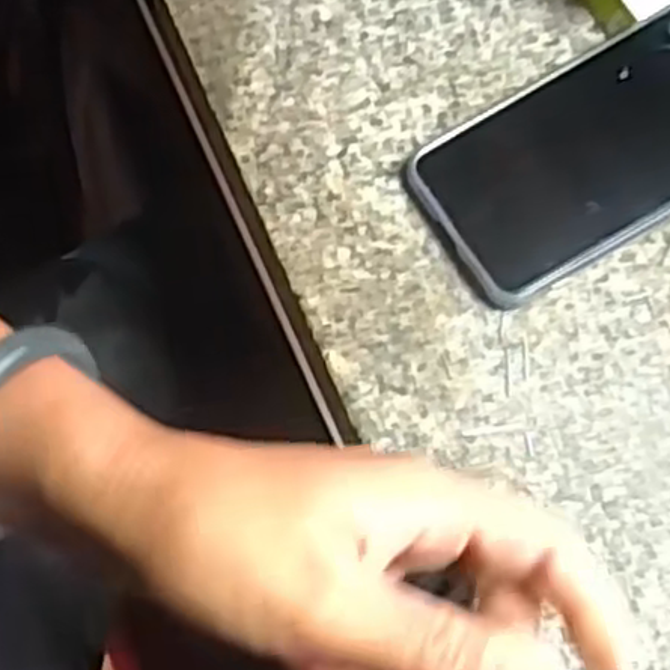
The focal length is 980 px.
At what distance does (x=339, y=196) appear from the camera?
1.340 ft

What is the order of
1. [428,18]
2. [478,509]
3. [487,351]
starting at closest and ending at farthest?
[478,509] < [487,351] < [428,18]

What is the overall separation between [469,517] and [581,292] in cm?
18.3

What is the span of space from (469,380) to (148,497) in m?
0.185

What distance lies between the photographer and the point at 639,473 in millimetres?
385

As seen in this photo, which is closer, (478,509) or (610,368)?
(478,509)

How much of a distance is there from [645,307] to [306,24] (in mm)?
185

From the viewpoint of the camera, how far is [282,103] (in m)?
0.420

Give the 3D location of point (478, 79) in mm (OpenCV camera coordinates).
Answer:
(58, -107, 439)

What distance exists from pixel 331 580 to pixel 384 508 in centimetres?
2.5

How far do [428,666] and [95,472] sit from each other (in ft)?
0.302

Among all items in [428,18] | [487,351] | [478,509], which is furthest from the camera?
[428,18]

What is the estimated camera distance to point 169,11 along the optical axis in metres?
0.434

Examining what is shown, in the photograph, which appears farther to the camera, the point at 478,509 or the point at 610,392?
the point at 610,392

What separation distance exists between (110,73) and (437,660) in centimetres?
64.2

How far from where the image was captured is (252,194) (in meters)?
0.402

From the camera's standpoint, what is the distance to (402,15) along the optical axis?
44.6 centimetres

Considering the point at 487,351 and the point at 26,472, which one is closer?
the point at 26,472

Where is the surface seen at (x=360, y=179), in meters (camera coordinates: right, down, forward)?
(0.009, -0.063, 0.413)

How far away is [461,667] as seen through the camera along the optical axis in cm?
22.5

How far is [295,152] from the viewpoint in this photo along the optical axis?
0.412 m

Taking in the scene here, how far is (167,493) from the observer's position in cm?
22.9

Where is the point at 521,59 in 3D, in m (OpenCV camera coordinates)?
(0.077, -0.117, 0.446)
